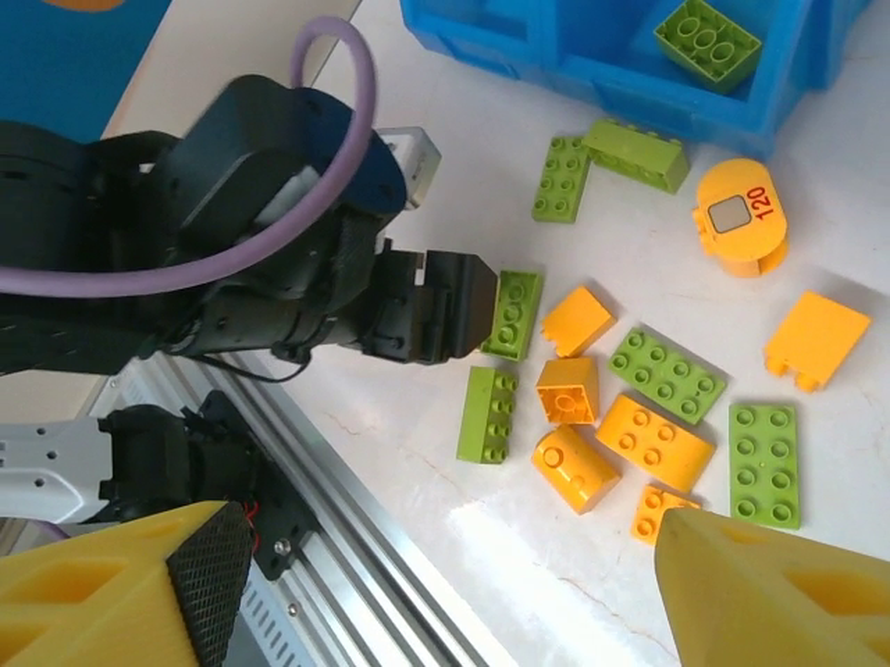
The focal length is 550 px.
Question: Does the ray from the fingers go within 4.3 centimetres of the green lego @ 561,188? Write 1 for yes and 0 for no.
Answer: 0

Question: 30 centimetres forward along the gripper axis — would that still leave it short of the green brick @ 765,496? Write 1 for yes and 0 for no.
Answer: 0

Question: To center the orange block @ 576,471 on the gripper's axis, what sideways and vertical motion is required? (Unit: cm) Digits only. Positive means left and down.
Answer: [-7.7, 14.7]

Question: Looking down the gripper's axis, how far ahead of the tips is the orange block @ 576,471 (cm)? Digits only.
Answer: 18.5

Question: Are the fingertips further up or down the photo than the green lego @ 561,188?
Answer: down

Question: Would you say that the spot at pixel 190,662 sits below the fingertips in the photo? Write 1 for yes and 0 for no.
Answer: 1

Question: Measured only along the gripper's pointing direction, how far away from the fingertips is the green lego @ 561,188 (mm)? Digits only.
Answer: 327

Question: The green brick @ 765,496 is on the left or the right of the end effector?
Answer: right

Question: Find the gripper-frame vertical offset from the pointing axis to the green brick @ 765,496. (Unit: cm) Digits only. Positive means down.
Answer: 13.5

